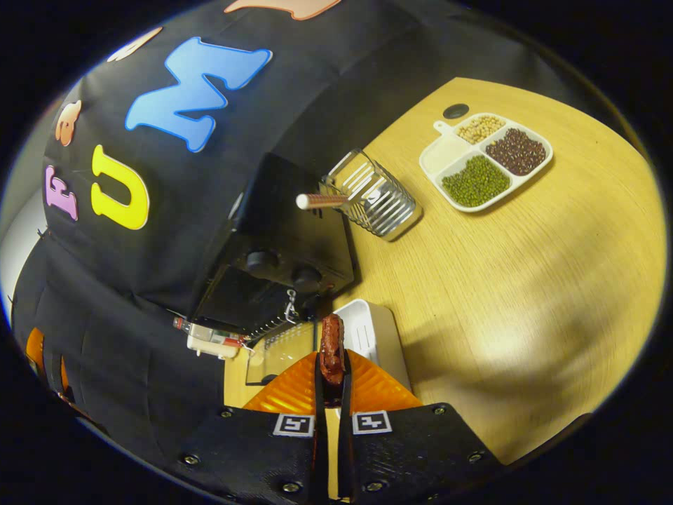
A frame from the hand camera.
Query: From where the camera stands, is the door @ x=281, y=347 or the oven @ x=288, y=238 closer?
Result: The oven is closer.
Query: Can you tell me which is farther away, point x=320, y=90 or the white tray @ x=377, y=335?
Result: Point x=320, y=90 lies farther out.
Query: How much more depth does point x=448, y=133 have than point x=362, y=405 in inches?
Result: Just about 6.3 in.
Query: the depth at point x=275, y=157 in inches?
Result: Roughly 14.6 in from the viewpoint.
Query: Distance between the oven @ x=288, y=238 and the white tray @ x=377, y=335 please
Answer in inches.
Result: That's roughly 5.9 in.
Query: What depth would a depth sensor at the camera report for point x=424, y=151 in inches?
Result: 10.5 in, roughly.
Query: Give me the range from the camera to point x=346, y=130. Answer in inches.
Result: Close to 16.5 in.
Query: Let me know the depth of point x=184, y=160. Answer in inches.
Result: That's 16.8 in.
